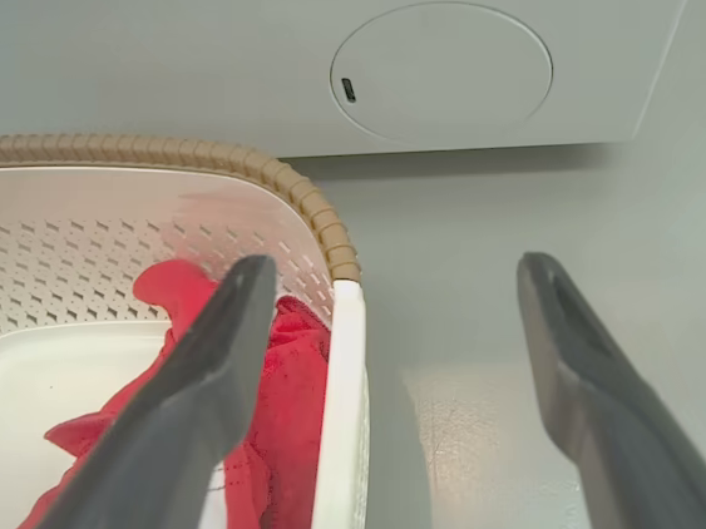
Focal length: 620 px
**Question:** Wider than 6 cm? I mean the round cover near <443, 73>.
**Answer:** yes

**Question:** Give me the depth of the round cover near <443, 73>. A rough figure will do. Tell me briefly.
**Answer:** Seen from the camera, the round cover near <443, 73> lies at a depth of 32 cm.

